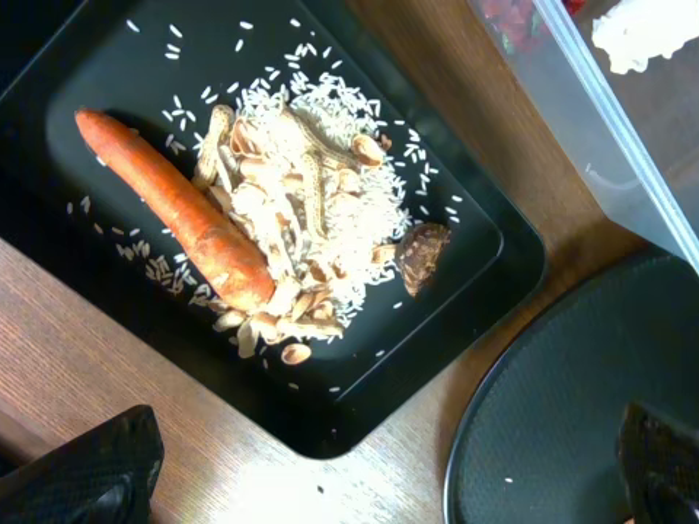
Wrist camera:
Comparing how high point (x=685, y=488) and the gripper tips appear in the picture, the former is lower.
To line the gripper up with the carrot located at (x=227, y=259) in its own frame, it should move 85 mm left and 34 mm down.
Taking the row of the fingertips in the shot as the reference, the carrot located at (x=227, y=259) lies above it.
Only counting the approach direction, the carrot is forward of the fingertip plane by 149 mm.
